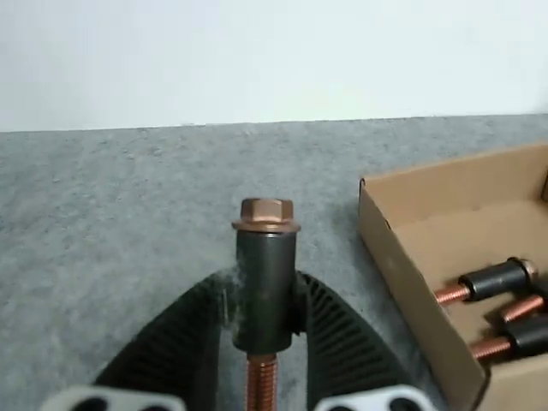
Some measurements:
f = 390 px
| camera depth of the cardboard box at column 381, row 244 | 24.2 cm |
| depth to the spot at column 259, row 205 | 11.6 cm |
| the cardboard box at column 381, row 244–the spot at column 31, row 64 distance | 46.0 cm |
| depth reading for the assembled bolt at column 266, row 211 | 11.5 cm |
